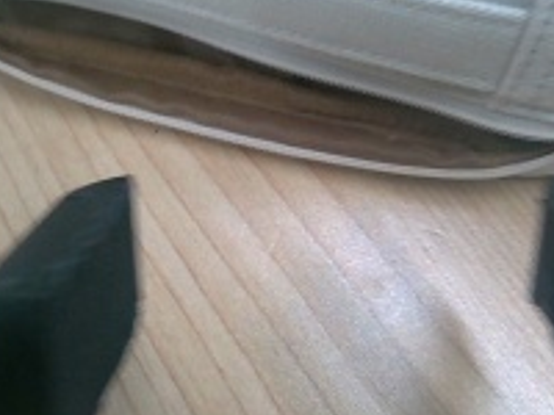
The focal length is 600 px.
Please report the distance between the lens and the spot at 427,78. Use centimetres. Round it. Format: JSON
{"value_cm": 12}

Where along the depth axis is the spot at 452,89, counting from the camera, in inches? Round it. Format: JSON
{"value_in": 5}

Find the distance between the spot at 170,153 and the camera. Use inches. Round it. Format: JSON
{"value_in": 6}

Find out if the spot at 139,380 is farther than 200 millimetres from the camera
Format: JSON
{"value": false}

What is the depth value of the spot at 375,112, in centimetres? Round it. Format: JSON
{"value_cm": 15}

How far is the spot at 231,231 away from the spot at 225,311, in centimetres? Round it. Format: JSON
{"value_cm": 2}

